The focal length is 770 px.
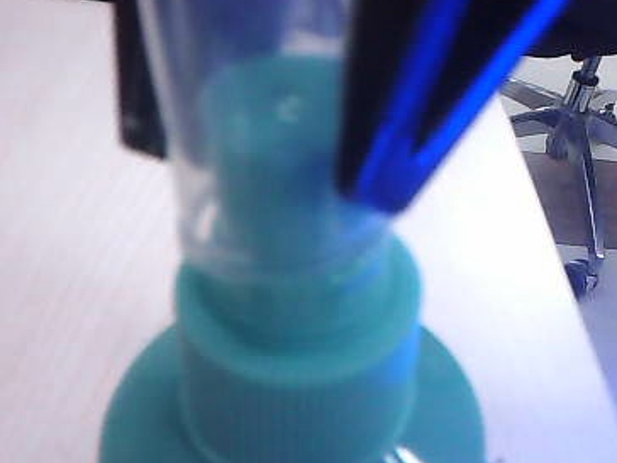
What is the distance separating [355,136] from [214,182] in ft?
0.04

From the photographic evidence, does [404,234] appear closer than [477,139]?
Yes

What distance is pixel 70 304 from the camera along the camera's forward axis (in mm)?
192

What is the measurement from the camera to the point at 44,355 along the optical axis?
180 millimetres

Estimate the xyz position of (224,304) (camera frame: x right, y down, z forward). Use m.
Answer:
(-0.008, 0.007, 0.073)

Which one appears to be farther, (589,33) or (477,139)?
(589,33)

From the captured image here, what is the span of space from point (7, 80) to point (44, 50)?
0.92 inches

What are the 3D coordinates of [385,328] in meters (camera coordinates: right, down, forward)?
(0.008, 0.010, 0.076)

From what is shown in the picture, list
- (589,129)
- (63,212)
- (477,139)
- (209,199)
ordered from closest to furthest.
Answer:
(209,199) → (63,212) → (477,139) → (589,129)

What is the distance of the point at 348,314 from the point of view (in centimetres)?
7.3

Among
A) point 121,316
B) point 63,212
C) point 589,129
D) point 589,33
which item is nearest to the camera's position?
point 121,316

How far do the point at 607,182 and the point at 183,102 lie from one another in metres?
1.55

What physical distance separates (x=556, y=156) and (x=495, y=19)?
145.7cm

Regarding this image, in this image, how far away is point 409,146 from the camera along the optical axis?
0.06m

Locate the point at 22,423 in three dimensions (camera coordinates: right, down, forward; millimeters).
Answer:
(-58, 39, 166)

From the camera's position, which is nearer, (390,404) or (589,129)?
(390,404)

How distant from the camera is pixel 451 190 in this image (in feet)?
0.78

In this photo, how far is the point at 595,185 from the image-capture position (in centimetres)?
134.3

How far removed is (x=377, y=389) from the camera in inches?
3.01

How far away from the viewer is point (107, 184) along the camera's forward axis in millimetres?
228

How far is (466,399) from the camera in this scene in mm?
94

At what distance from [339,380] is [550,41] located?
114.2 centimetres
